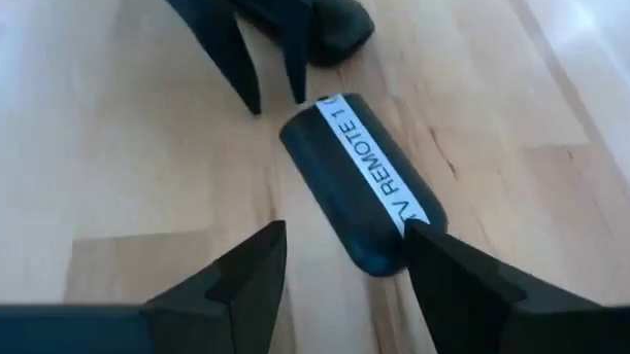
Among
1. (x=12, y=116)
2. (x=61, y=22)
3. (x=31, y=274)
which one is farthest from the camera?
(x=61, y=22)

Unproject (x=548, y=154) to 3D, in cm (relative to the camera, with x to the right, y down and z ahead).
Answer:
(10.6, -1.0, 15.1)

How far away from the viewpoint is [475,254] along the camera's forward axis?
0.08 m

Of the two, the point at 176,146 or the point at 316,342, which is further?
the point at 176,146

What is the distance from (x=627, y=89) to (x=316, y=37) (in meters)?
0.17

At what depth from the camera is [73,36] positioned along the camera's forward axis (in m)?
0.15

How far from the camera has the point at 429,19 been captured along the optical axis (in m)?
0.19

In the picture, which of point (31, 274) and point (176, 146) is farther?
point (176, 146)

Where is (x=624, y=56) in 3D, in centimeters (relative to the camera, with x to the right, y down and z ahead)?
(18.0, -7.0, 19.3)

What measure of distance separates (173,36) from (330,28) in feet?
0.24

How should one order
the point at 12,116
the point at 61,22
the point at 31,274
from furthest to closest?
the point at 61,22
the point at 12,116
the point at 31,274

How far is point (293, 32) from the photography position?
0.12 metres

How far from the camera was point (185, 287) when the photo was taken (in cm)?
6.2

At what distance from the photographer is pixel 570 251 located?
5.10 inches

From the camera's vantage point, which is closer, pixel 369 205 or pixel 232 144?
pixel 369 205

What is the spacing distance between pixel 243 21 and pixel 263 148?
0.243 feet

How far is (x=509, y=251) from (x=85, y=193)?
157 millimetres

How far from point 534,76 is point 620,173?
61 mm

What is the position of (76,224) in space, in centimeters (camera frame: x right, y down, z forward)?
(-8.0, 1.6, 11.2)

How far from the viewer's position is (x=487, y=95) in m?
0.16

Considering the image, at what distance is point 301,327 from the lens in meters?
0.11

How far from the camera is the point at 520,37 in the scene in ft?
0.62
